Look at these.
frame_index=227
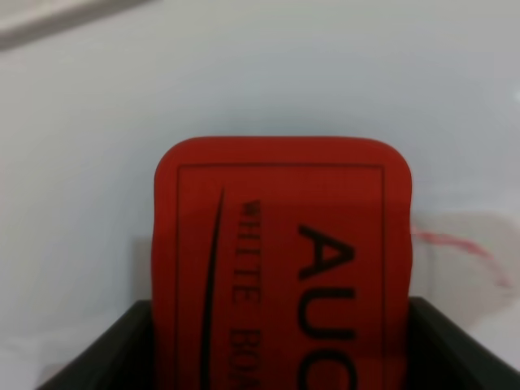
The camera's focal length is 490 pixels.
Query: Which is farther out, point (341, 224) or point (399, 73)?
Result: point (399, 73)
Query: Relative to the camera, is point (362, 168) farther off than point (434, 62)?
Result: no
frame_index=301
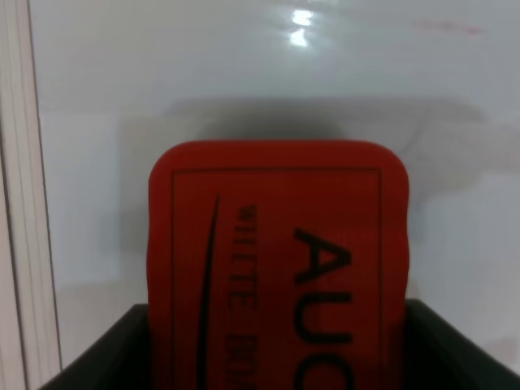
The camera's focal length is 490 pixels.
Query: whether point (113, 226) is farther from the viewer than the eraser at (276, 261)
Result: yes
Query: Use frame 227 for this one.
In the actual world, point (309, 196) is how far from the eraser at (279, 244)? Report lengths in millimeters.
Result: ~11 mm
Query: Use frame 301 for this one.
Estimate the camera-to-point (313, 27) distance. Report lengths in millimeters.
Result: ~129 mm
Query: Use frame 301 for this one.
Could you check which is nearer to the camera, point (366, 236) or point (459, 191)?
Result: point (366, 236)
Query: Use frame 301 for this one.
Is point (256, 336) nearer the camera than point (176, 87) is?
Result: yes
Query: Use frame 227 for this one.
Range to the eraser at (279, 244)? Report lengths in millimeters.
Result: ~100 mm
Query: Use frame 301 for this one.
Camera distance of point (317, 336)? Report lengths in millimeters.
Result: ~98 mm
